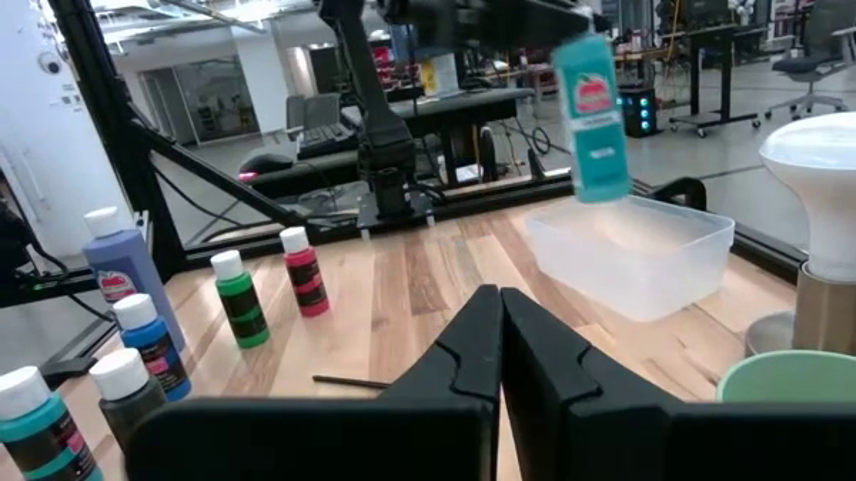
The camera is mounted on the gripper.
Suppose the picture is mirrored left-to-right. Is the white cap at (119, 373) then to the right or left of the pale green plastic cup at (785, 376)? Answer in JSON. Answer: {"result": "right"}
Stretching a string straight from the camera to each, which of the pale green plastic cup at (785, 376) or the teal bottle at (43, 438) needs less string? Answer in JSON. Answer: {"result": "the pale green plastic cup"}
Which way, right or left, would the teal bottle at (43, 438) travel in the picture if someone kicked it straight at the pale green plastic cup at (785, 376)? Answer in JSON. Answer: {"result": "right"}
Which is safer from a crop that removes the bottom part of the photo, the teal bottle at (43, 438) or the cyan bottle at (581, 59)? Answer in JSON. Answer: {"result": "the cyan bottle"}
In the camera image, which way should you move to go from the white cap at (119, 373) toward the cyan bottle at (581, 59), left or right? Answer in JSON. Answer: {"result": "right"}
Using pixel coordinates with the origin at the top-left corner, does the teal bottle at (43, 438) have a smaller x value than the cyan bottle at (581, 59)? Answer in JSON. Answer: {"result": "yes"}
